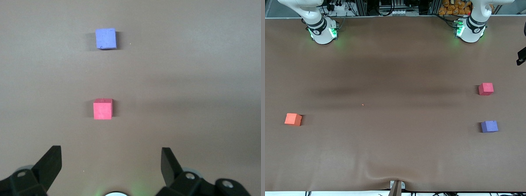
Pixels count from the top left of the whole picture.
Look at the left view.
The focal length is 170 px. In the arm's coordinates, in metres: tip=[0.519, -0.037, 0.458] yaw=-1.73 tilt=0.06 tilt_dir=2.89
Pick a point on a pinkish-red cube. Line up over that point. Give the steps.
Pinkish-red cube: pixel (102, 108)
Spot straight below the gripper: (120, 90)
Offset right in the image ≈ -0.060 m
Offset up in the image ≈ -0.053 m
Image right, in the arm's axes = (cos(yaw), sin(yaw)) = (cos(-1.73), sin(-1.73)) = (-0.159, -0.987)
Image up, in the arm's axes = (-sin(yaw), cos(yaw)) = (0.987, -0.159)
Move = offset right · image right + offset up · image up = -0.060 · (-0.159, -0.987) + (-0.053) · (0.987, -0.159) = (-0.043, 0.068) m
Target = tip + move = (0.519, -0.037) + (-0.043, 0.068) = (0.476, 0.031) m
Length of the move = √((-0.043)² + 0.068²) = 0.080 m
Lined up before moving (within 0.02 m)? 0.080 ≥ 0.02, so no
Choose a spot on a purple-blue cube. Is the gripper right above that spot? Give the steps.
Purple-blue cube: pixel (106, 38)
Spot straight below the gripper: (120, 90)
Offset right in the image ≈ -0.038 m
Offset up in the image ≈ 0.174 m
Image right, in the arm's axes = (cos(yaw), sin(yaw)) = (cos(-1.73), sin(-1.73)) = (-0.159, -0.987)
Image up, in the arm's axes = (-sin(yaw), cos(yaw)) = (0.987, -0.159)
Move = offset right · image right + offset up · image up = -0.038 · (-0.159, -0.987) + 0.174 · (0.987, -0.159) = (0.178, 0.010) m
Target = tip + move = (0.519, -0.037) + (0.178, 0.010) = (0.697, -0.027) m
Length of the move = √(0.178² + 0.010²) = 0.178 m
Lined up (within 0.02 m)? 0.178 ≥ 0.02, so no
